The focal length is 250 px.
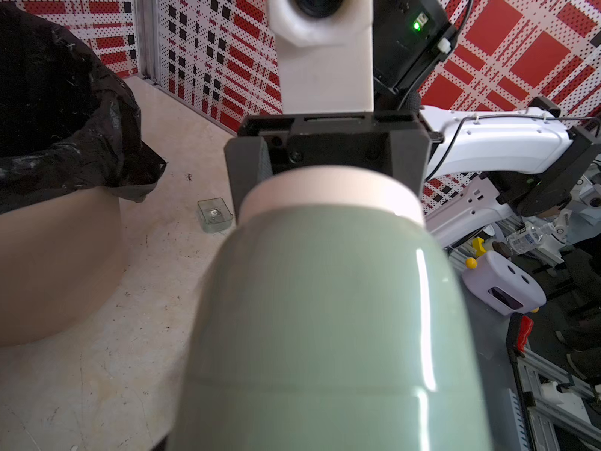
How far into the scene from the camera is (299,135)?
0.403 feet

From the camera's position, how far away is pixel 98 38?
63.8 centimetres

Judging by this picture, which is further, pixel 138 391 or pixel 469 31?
pixel 469 31

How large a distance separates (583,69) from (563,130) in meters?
0.347

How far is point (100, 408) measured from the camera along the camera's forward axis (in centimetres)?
34.2

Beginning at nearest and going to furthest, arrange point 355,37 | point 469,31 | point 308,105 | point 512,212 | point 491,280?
point 355,37 < point 308,105 < point 512,212 < point 469,31 < point 491,280

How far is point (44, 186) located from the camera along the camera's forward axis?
0.651 ft

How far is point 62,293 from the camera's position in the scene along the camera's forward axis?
1.042 feet

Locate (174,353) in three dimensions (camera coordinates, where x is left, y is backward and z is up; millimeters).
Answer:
(185, -399, -178)

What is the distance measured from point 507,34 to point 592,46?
0.492 ft

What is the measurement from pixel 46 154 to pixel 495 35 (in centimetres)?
69.0

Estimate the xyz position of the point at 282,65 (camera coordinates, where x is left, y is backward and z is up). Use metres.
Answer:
(0.008, -0.127, 0.075)

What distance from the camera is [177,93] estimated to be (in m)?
0.817

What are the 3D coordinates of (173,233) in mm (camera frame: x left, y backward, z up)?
(238, -508, -15)

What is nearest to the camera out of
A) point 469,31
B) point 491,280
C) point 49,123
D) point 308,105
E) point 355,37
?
point 355,37

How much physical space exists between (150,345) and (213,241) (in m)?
0.194

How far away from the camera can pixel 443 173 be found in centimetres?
27.1

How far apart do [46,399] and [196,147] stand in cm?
50.1

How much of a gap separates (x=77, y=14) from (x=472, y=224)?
881mm

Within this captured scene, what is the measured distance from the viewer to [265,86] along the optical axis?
2.307 feet

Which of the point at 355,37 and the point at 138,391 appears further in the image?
the point at 138,391

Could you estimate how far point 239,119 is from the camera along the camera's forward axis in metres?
0.793

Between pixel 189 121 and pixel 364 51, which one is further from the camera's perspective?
pixel 189 121
